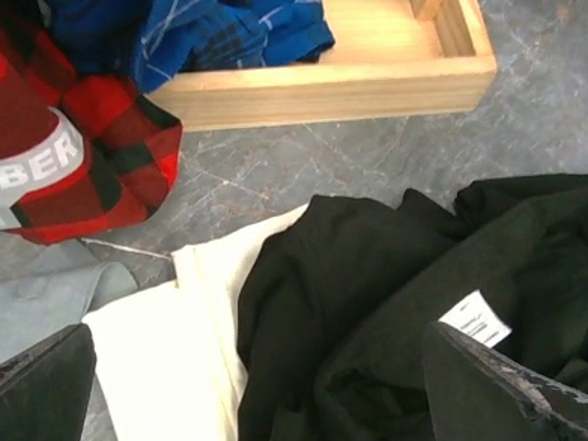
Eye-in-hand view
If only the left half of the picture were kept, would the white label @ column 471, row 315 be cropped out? Yes.
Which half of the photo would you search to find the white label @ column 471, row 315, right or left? Right.
